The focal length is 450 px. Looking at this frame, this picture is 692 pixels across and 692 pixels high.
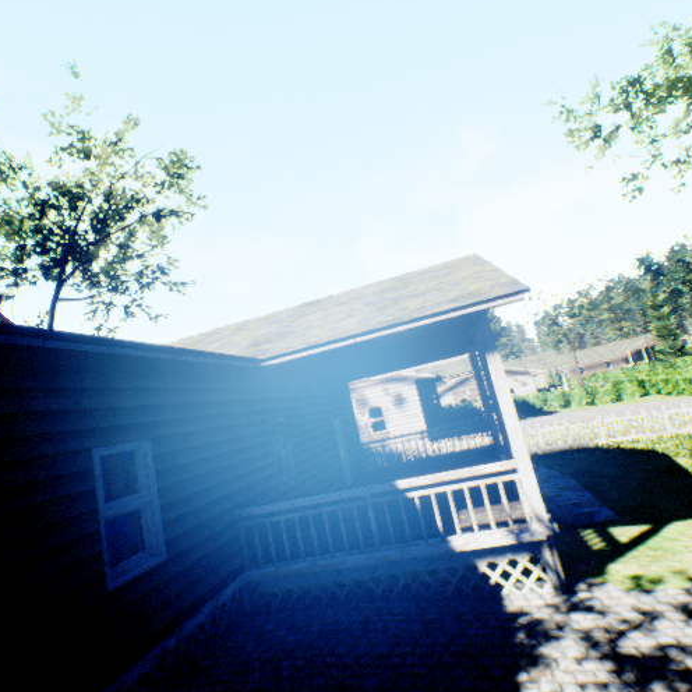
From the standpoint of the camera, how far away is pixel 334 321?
874 cm

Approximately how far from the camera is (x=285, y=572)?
24.6 ft

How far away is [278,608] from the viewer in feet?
25.0

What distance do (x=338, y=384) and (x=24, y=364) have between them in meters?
12.6

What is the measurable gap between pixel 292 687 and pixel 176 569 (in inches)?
83.9

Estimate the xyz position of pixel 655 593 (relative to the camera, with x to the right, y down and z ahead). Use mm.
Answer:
(4178, 3336, 6270)

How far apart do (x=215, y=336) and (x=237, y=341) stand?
7.69 feet

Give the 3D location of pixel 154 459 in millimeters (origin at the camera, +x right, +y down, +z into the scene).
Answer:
(-2704, 1589, 6321)

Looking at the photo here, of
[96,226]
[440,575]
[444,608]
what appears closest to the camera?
[444,608]

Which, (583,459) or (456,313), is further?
(583,459)

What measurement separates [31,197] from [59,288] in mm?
5270

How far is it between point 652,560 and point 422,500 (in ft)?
14.8

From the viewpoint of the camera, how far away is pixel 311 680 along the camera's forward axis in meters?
5.35

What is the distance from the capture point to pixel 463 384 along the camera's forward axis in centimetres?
5005

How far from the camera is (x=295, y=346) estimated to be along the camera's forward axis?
753 centimetres

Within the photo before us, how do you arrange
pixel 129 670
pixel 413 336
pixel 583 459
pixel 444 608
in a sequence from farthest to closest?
pixel 583 459 > pixel 413 336 > pixel 444 608 > pixel 129 670

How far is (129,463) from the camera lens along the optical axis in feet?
28.1

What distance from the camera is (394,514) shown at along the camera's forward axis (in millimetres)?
9857

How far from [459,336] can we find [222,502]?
6.50 m

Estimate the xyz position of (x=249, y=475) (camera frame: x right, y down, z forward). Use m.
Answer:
(-1.89, 2.49, 8.76)

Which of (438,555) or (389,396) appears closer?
(438,555)

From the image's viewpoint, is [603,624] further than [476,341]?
No

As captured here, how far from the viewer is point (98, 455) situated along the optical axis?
540 cm
